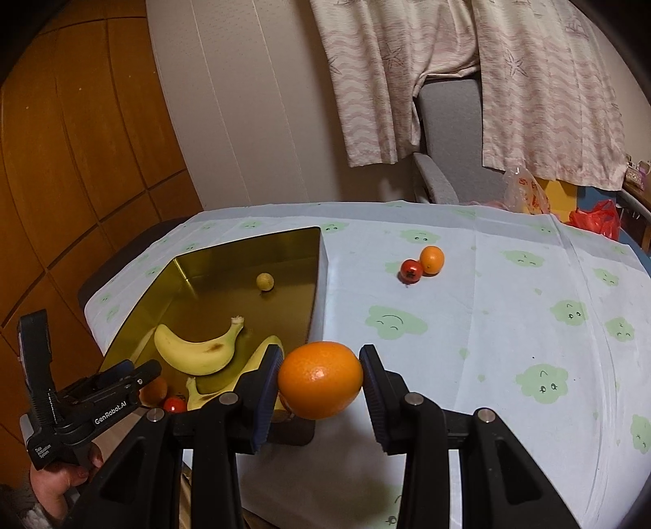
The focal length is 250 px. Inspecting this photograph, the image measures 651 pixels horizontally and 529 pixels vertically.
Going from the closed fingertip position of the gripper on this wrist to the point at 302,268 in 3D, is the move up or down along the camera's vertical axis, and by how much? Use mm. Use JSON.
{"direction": "up", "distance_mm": 59}

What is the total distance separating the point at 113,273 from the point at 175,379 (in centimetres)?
67.4

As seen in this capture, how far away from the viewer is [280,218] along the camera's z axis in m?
0.559

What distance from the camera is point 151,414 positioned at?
0.062 metres

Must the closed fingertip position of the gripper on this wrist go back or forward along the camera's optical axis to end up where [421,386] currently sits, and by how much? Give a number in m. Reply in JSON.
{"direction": "forward", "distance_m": 0.065}

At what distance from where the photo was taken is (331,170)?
126.5cm

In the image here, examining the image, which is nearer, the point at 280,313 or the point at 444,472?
the point at 444,472

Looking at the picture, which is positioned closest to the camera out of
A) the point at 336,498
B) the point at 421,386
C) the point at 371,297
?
the point at 336,498

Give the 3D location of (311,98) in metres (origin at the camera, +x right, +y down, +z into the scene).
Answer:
(-0.040, -0.945, 1.017)

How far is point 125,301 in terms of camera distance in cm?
44.2

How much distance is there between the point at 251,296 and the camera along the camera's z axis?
13.67 inches

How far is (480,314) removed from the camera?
0.782 ft

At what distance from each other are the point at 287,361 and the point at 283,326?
18.4 cm

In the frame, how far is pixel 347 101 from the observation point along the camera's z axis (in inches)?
33.07

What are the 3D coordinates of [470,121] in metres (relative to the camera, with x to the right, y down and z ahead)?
(0.592, -0.642, 0.693)

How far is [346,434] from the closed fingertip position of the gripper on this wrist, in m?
0.099

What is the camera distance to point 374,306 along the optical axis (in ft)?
0.944

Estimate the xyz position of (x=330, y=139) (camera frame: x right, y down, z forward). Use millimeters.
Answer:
(59, -754, 1149)

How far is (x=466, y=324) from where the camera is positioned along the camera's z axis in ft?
0.768

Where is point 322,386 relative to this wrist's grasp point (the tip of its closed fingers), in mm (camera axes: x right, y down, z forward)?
(0, 5, -34)

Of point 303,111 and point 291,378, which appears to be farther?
point 303,111

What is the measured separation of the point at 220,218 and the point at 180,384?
56.5cm

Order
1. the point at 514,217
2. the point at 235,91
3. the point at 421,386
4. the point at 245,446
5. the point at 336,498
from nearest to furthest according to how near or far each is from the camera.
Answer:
the point at 245,446, the point at 336,498, the point at 421,386, the point at 514,217, the point at 235,91

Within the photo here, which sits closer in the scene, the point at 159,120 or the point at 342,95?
the point at 342,95

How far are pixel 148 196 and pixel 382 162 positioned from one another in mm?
1316

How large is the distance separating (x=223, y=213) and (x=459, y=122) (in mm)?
946

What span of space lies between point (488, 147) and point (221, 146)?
1.452 m
